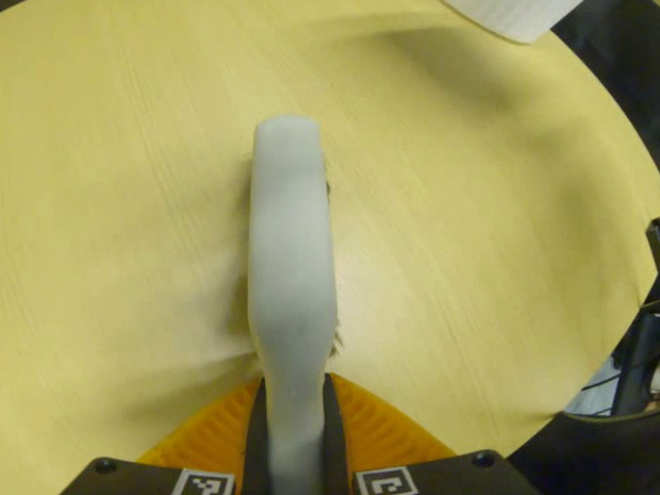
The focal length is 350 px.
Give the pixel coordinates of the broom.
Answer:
[292, 257]

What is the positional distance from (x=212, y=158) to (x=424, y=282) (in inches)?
5.72

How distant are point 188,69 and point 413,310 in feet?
0.738

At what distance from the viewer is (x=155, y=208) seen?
163 millimetres

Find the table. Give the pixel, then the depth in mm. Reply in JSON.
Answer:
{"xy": [58, 214], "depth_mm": 148}

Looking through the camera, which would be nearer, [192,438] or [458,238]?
[192,438]

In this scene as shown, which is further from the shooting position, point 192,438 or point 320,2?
point 320,2

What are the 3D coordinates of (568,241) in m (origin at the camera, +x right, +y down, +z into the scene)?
(0.195, -0.002, 0.223)

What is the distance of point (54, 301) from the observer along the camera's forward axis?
0.140 metres

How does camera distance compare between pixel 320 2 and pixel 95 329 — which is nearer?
pixel 95 329

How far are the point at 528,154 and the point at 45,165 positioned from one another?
1.154ft

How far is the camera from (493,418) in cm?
18.3

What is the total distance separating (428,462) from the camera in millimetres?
75

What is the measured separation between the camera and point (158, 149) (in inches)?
6.65

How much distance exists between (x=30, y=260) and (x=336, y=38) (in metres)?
0.278

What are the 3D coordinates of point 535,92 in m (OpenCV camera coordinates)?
(0.212, -0.168, 0.257)

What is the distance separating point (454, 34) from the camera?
0.819 feet

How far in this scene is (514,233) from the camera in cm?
21.1

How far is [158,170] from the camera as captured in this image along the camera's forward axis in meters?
0.167
